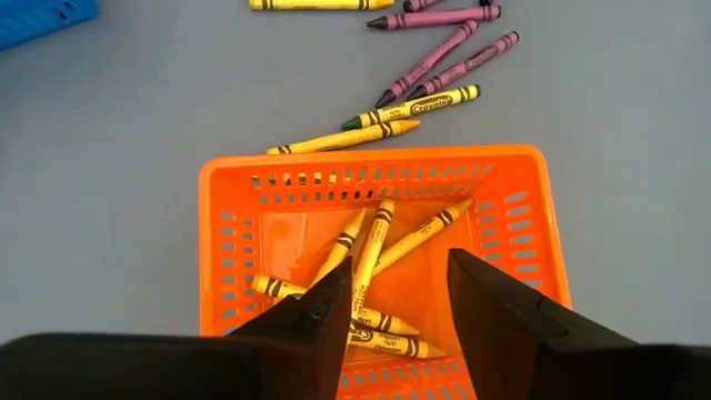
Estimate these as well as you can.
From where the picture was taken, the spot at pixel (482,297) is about 79mm away.
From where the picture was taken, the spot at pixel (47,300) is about 181mm away.
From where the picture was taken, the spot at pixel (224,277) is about 156mm away.
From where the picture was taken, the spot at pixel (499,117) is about 232mm away.
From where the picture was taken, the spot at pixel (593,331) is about 60mm away.
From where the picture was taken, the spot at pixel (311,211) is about 204mm away.
